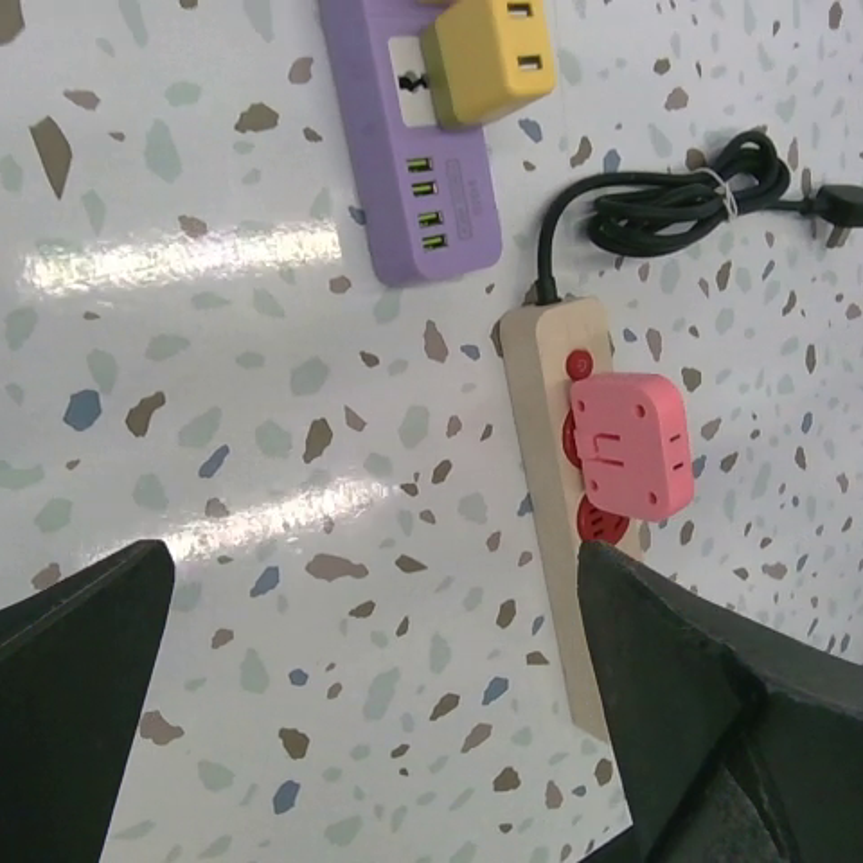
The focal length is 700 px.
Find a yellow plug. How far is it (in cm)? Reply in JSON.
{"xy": [491, 63], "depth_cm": 25.1}
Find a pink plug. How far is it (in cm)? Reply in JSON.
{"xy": [631, 444], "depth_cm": 30.8}
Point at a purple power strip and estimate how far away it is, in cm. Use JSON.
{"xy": [409, 178], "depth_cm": 28.3}
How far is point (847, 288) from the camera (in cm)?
51.0
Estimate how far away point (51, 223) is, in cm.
24.8
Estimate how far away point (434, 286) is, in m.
0.331
